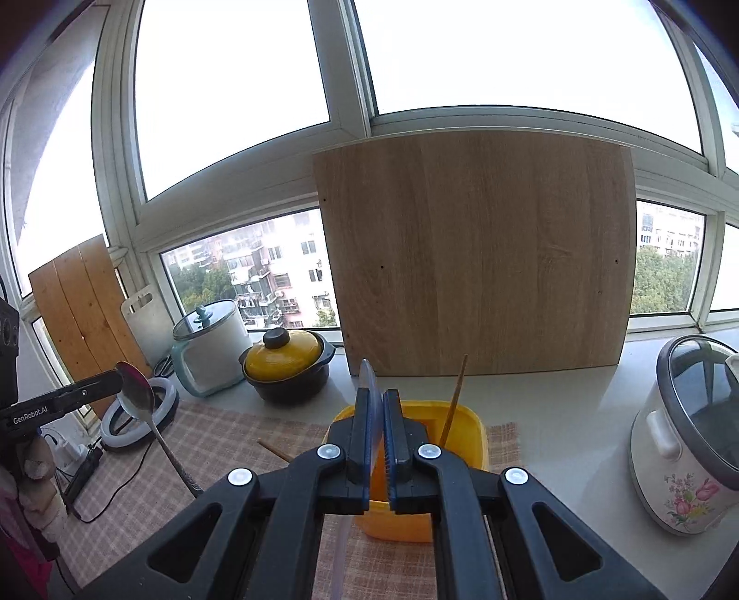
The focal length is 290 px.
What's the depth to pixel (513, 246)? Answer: Around 38.7 cm
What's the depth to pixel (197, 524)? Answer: Around 4.6 cm
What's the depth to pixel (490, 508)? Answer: Around 6.2 cm
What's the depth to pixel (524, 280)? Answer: Around 40.1 cm
